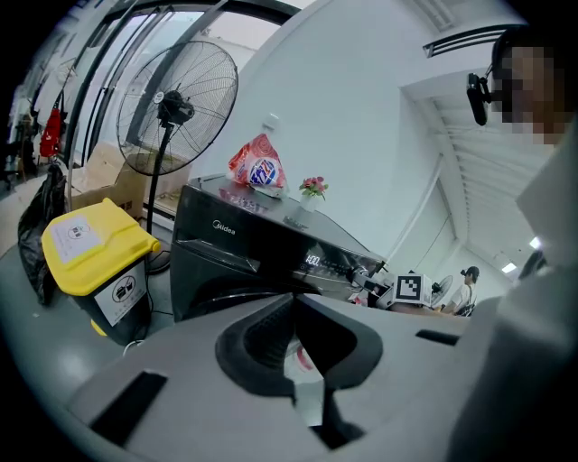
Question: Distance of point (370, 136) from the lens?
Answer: Roughly 94.0 cm

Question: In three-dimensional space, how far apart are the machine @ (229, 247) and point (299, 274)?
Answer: Roughly 17.0 cm

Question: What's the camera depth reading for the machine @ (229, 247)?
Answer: Roughly 26.0 cm

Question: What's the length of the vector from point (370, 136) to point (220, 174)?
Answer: Roughly 122.1 cm

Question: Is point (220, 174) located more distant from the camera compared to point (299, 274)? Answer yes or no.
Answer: Yes

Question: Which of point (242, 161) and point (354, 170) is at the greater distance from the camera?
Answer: Point (354, 170)

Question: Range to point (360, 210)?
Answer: Roughly 123.4 cm

